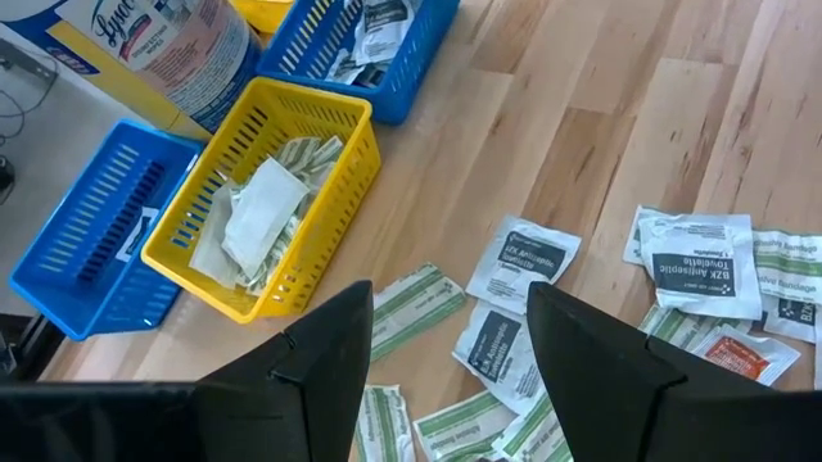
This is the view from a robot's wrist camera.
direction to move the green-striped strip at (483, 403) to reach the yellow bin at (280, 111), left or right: left
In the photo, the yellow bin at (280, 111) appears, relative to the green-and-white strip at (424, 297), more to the left.
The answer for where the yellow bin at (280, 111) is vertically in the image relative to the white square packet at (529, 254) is up.
